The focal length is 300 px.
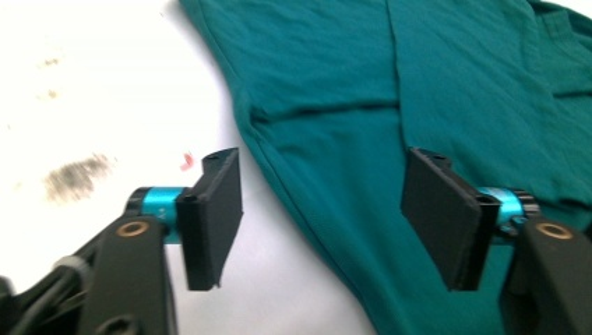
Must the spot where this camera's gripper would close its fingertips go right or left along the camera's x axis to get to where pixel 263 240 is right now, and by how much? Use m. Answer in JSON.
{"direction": "left", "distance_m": 0.025}

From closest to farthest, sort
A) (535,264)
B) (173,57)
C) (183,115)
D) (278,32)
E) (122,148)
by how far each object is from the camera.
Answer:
(535,264)
(122,148)
(183,115)
(173,57)
(278,32)

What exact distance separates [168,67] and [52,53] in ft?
0.276

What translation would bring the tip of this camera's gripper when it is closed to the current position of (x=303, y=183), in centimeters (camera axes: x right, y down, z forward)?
(-0.5, 0.1, 5.2)

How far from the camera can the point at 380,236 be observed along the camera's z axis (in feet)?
0.500

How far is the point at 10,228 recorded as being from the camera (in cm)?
13.7

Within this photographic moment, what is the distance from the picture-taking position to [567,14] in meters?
0.318

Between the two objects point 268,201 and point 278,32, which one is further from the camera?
point 278,32

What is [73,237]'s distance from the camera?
0.448 feet

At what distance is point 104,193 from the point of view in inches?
5.96

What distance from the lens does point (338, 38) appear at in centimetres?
25.4

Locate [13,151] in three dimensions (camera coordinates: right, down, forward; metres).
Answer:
(-0.153, -0.009, 0.162)

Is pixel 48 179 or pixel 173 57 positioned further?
pixel 173 57

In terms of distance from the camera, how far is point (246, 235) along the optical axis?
0.478ft

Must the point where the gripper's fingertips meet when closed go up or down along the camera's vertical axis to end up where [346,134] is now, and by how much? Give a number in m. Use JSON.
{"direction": "up", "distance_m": 0.028}

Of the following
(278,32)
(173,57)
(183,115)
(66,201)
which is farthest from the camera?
(278,32)

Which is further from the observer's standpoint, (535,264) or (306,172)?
(306,172)

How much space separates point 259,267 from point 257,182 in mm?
46

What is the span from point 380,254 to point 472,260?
0.076 meters

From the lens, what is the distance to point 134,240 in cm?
6.5

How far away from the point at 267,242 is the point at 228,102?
10.2 cm

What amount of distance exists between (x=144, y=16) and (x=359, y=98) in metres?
0.200

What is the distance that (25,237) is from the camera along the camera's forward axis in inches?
5.30

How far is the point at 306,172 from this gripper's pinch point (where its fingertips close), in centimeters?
5.8

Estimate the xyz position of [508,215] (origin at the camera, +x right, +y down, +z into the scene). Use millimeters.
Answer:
(54, 12, 77)

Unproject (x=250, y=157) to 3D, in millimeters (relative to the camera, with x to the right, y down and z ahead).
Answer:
(-26, -6, 174)

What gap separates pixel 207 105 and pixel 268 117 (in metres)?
0.043
